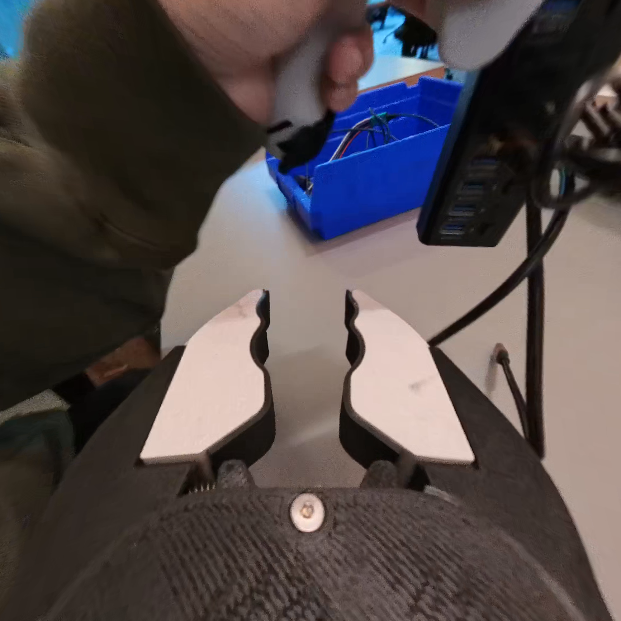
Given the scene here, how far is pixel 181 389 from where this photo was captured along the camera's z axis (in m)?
0.077

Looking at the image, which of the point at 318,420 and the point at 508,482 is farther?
the point at 318,420

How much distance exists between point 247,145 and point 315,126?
0.039 m

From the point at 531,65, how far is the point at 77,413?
1.431ft

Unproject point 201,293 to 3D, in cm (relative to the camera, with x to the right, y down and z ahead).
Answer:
(-13.5, -2.1, 35.6)

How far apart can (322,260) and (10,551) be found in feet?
1.112

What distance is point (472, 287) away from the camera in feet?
0.987

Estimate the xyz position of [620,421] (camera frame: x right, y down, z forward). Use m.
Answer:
(0.213, 0.076, 0.201)

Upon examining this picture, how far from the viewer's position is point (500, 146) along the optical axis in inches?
5.38

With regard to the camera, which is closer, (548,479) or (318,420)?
(548,479)

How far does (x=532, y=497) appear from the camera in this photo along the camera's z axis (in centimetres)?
5.6

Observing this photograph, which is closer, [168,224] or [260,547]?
[260,547]

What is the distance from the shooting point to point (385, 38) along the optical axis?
4179mm

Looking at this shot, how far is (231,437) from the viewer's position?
0.217ft

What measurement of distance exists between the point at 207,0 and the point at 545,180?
0.379ft

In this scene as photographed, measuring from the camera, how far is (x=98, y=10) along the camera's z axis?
8.5 centimetres

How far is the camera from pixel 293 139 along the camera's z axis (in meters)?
0.140

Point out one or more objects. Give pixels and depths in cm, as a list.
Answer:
- blue bin (365, 175): 33.6 cm
- grey table (392, 287): 31.7 cm
